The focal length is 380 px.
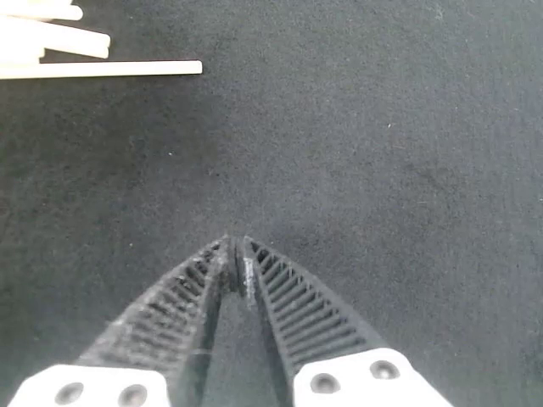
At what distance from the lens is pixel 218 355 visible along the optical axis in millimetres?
157

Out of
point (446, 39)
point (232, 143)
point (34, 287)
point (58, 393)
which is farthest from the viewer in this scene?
point (446, 39)

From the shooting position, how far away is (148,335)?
0.298ft

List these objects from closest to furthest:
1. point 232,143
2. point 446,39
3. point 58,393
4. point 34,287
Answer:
point 58,393 < point 34,287 < point 232,143 < point 446,39

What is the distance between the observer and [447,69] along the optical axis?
223 millimetres

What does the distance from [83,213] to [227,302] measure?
0.069m

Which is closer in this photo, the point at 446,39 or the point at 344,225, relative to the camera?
the point at 344,225

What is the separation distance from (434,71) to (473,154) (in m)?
0.052

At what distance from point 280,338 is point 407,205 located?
12.7cm

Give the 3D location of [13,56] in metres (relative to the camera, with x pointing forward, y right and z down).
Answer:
(0.163, -0.107, -0.060)

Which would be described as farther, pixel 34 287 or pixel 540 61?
pixel 540 61

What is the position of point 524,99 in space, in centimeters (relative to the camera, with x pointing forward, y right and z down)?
(23.2, 15.5, -5.9)

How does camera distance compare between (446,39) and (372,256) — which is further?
(446,39)

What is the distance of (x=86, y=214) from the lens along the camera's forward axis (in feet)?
0.519

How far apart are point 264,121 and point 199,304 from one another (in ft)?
0.358

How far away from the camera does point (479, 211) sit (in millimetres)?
204

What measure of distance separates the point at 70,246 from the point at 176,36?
0.358 feet

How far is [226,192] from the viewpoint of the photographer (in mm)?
174

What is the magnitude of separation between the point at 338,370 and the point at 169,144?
0.411 ft

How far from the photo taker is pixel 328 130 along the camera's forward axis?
0.195 metres

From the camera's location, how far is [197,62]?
7.31 inches

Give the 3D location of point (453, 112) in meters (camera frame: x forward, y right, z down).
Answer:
(0.217, 0.104, -0.048)

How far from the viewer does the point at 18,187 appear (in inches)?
6.08
